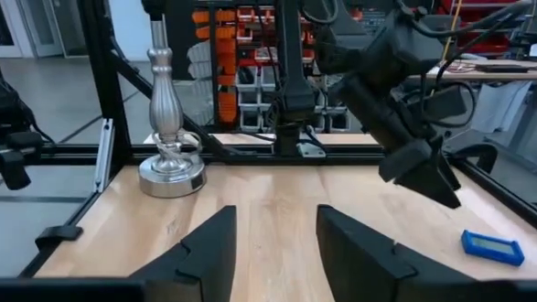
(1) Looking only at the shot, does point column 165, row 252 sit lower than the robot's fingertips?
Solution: Yes.
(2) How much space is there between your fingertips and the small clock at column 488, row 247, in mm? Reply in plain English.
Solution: The small clock at column 488, row 247 is located 436 millimetres from the end effector's fingertips.
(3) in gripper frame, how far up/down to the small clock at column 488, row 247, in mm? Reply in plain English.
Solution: The gripper's vertical error to the small clock at column 488, row 247, expressed in its own frame, is 187 millimetres down.
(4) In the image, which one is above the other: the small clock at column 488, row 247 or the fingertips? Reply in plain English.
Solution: In the image, the fingertips are above the small clock at column 488, row 247.
